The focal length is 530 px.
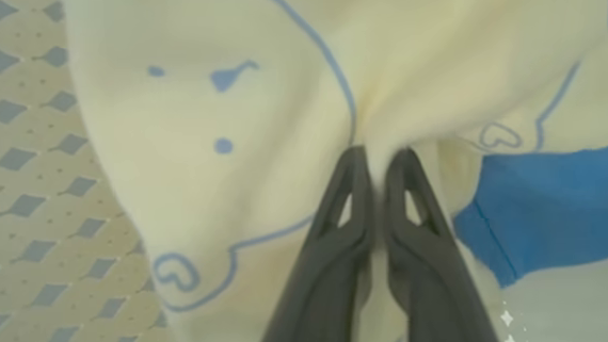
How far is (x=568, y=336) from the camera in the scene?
0.173 meters

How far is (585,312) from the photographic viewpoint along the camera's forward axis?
16.8cm

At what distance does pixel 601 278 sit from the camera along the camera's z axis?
0.163 metres

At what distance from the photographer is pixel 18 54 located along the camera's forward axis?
0.146 m

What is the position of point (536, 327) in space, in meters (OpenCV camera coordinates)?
(0.078, 0.053, 0.177)

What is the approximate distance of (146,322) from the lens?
0.612 feet

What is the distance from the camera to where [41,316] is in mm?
169

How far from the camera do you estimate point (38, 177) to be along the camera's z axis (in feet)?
0.536

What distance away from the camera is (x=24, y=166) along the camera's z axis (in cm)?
16.0

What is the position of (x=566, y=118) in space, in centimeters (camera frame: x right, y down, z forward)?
(5.5, -1.0, 10.3)

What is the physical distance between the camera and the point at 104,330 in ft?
0.588
